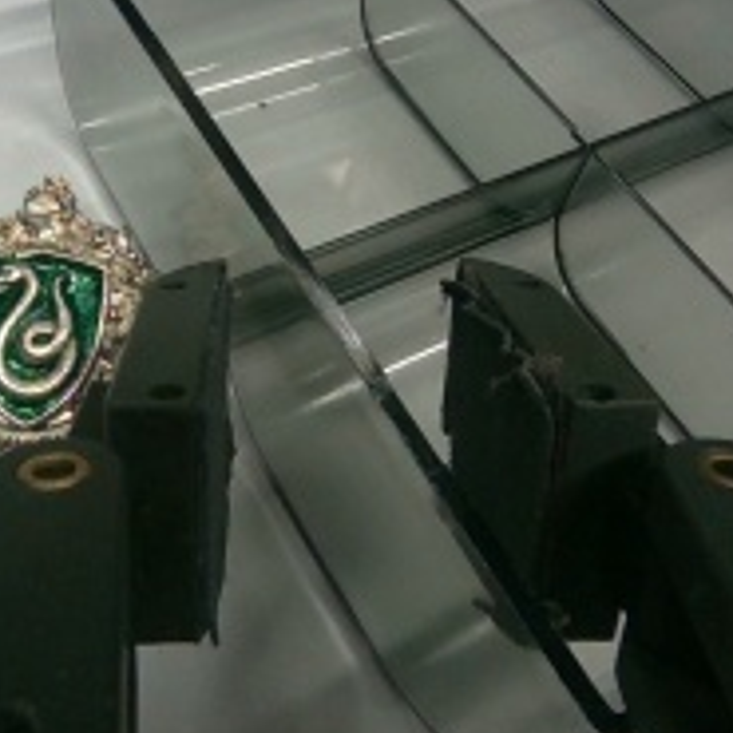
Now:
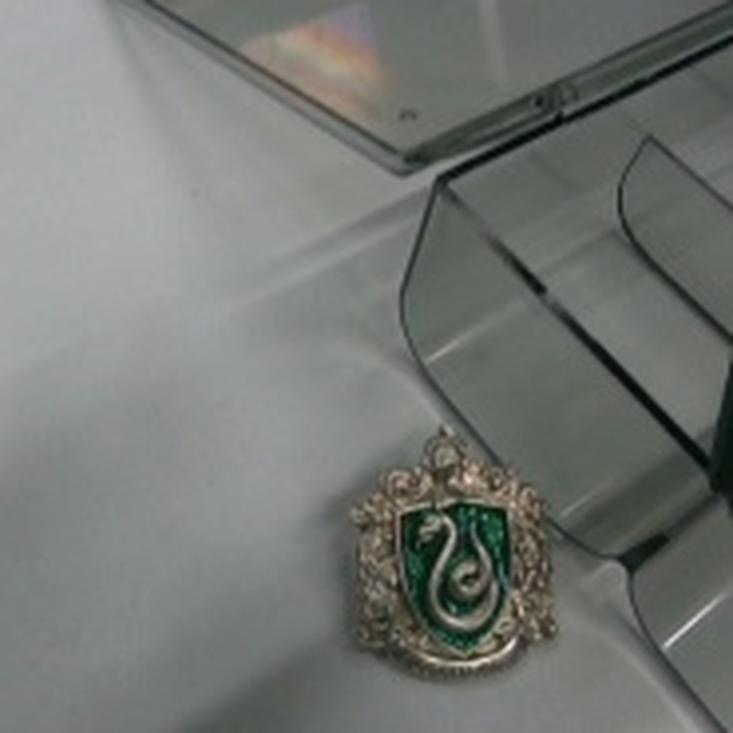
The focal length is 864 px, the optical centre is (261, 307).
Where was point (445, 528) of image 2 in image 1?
[24, 281]
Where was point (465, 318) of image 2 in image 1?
[85, 55]
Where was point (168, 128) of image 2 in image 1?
out of view
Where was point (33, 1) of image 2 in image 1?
out of view
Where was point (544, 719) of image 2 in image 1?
hidden
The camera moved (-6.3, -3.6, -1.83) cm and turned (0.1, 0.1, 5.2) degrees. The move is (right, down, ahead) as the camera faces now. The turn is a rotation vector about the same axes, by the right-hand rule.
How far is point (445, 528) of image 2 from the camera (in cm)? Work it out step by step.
Match in image 1: (24, 281)
Lens distortion: small
Without the rotation = (24, 281) rotated by (-0.1, -0.1, -5.2) degrees = (21, 304)
Disparity in x = 21 - 445 = -424 px
Pixels from centre = 21 - 261 = -240 px
Depth = (focal length × move right - pixels from centre × move ahead) / disparity = (864 × (-6.3) - (-240) × (-1.83)) / (-424) = (-5443.2 - 439.2) / (-424) = -5882.4 / (-424) = 13.9 cm
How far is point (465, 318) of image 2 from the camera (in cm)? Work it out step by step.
Match in image 1: (85, 55)
Lens distortion: small
Without the rotation = (85, 55) rotated by (-0.1, -0.1, -5.2) degrees = (61, 74)
Disparity in x = 61 - 465 = -404 px
Pixels from centre = 61 - 261 = -200 px
Depth = (focal length × move right - pixels from centre × move ahead) / disparity = (864 × (-6.3) - (-200) × (-1.83)) / (-404) = (-5443.2 - 366) / (-404) = -5809.2 / (-404) = 14.4 cm
